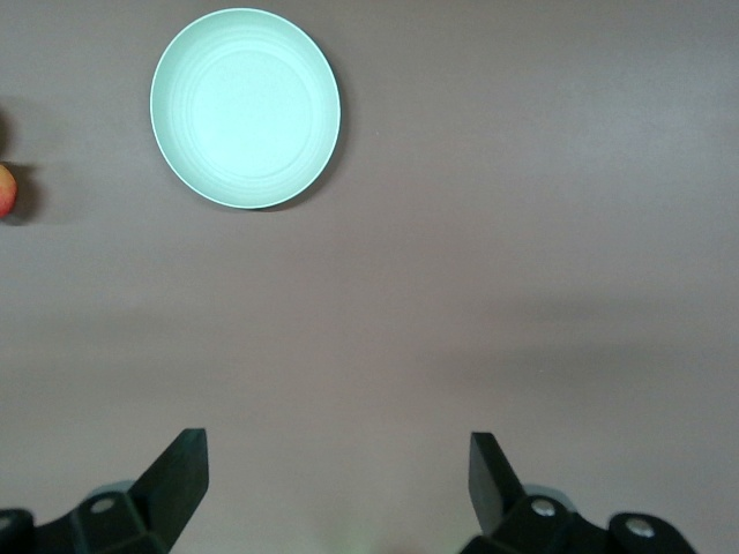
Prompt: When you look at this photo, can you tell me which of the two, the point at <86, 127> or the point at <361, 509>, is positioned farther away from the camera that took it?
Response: the point at <361, 509>

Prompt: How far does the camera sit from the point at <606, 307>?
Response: 0.588 m

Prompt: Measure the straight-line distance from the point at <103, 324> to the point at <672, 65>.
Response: 0.799 m

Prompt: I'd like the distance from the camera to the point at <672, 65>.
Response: 0.533 m

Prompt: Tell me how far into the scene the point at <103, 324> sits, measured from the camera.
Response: 0.605 m

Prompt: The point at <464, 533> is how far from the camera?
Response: 0.654 m

